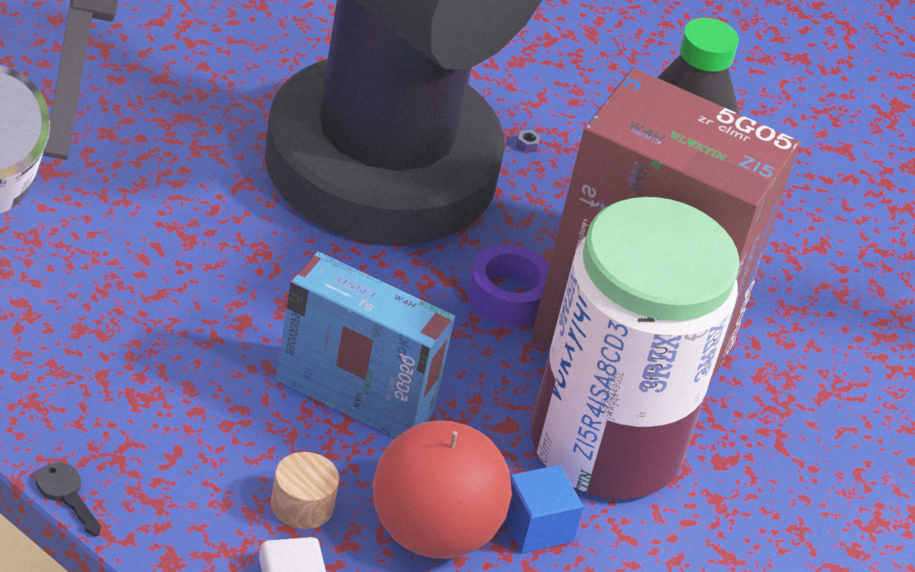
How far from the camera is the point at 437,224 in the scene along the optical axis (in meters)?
1.46

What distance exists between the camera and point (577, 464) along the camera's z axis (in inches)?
52.32

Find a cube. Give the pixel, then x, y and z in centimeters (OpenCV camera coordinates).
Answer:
(542, 509), at (4.4, 11.5, 129.3)

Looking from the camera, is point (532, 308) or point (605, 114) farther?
point (532, 308)

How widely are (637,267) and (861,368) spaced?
247mm

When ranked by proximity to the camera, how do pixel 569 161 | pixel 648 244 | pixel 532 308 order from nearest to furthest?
1. pixel 648 244
2. pixel 532 308
3. pixel 569 161

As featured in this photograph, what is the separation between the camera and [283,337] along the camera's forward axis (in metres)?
1.35

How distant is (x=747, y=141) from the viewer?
1327mm

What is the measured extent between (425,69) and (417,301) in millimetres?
155

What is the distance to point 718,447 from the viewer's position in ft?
4.55

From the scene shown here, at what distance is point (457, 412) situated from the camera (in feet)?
4.51

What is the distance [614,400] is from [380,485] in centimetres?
12.8

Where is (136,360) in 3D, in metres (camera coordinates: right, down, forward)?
(-0.175, 0.040, 1.365)

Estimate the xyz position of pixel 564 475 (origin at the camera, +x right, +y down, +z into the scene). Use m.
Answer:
(0.056, 0.099, 1.312)

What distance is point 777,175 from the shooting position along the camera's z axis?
131.2 centimetres

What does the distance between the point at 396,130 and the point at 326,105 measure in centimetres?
5.0

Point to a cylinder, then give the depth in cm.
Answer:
(304,490), 128.6 cm

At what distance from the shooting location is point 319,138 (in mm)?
1467

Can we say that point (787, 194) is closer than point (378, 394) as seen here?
No
